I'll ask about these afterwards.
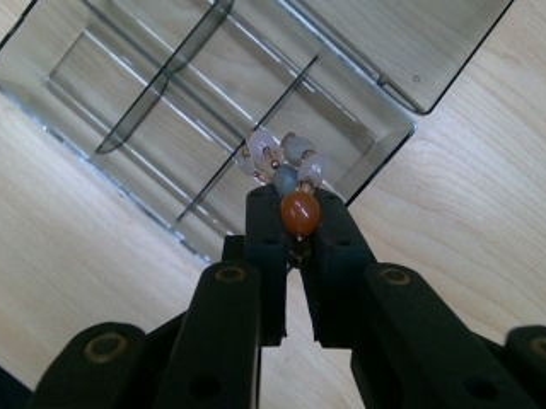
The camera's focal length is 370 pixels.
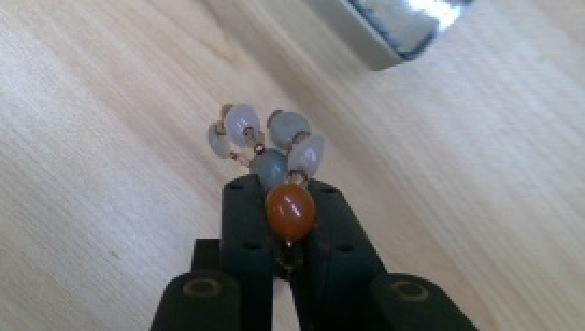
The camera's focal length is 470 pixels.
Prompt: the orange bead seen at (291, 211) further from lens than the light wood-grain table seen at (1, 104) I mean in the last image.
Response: No

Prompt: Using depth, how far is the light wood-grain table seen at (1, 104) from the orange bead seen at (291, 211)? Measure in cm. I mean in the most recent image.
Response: 12.3 centimetres

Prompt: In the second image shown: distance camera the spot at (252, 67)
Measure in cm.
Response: 16.2 centimetres

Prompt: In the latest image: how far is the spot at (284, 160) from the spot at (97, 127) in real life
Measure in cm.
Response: 8.1 centimetres

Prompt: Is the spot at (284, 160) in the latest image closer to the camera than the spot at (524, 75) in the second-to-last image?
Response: Yes

